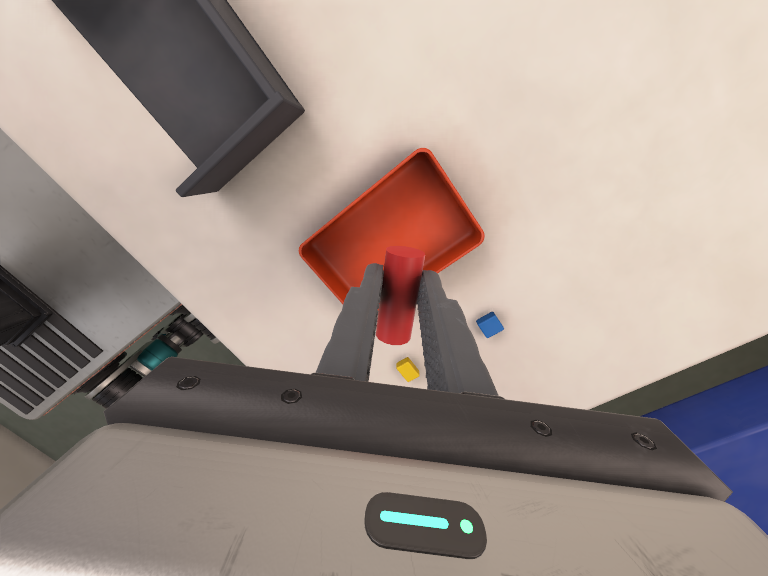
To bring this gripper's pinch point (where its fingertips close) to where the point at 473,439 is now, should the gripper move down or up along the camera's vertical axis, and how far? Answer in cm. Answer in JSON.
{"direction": "down", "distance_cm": 3.6}

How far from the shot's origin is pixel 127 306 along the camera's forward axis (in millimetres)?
516

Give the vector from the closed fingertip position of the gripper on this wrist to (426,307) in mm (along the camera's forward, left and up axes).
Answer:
(-49, -11, -13)

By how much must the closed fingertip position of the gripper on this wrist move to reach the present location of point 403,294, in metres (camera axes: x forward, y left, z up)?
(-0.013, -0.001, -0.007)

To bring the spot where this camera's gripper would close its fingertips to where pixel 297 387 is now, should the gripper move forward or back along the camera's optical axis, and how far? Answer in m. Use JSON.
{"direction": "back", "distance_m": 0.135}

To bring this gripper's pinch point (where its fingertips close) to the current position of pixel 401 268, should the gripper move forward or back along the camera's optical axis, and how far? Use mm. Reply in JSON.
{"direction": "back", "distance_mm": 20}

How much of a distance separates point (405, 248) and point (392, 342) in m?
0.065

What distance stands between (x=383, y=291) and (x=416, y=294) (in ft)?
0.072

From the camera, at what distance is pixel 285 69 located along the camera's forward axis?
260 millimetres

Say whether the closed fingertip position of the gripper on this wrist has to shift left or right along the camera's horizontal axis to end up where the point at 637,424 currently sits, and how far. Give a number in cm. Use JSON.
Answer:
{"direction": "right", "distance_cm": 5.2}

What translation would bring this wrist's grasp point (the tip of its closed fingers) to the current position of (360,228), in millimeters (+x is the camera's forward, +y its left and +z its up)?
(98, 35, 57)

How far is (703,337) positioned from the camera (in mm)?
335

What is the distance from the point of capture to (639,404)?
125.0 centimetres

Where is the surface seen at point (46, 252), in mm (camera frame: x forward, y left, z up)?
(486, 542, 57)

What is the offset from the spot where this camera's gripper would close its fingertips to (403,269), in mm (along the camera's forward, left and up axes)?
(-20, -1, 8)

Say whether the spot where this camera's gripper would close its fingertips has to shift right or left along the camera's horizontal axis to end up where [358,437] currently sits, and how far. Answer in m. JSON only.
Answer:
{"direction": "left", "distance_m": 0.017}

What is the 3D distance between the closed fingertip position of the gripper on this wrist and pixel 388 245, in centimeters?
11.1

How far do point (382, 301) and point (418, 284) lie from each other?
1.06 inches

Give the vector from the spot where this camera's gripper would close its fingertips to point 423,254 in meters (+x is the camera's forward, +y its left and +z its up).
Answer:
(-0.013, -0.014, 0.018)

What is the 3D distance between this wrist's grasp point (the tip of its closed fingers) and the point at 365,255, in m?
0.117
